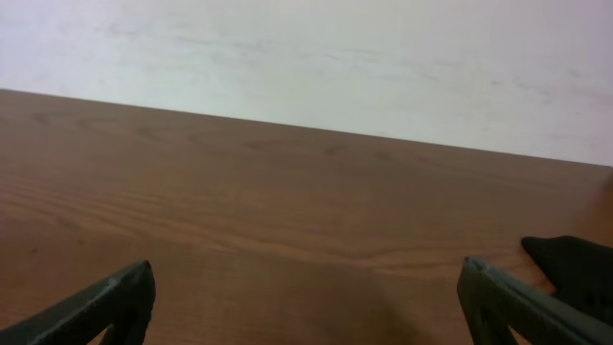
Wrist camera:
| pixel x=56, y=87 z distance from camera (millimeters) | 627 |
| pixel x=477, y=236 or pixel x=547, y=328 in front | pixel x=547, y=328 |
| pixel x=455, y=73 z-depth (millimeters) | 532 |
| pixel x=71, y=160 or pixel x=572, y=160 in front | pixel x=71, y=160 |
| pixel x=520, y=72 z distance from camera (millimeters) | 523 |
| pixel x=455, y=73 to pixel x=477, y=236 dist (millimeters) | 296 |
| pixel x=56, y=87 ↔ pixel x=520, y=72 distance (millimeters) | 878 |
